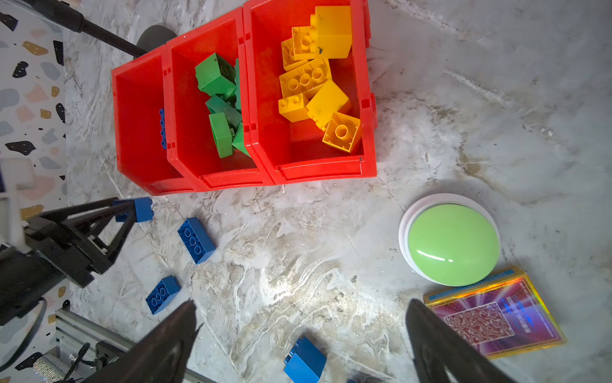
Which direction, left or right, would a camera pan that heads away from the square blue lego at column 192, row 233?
right
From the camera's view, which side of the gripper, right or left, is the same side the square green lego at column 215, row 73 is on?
left
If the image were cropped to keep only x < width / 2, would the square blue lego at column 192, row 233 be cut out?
no
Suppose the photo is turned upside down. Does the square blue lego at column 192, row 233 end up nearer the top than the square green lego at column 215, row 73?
yes
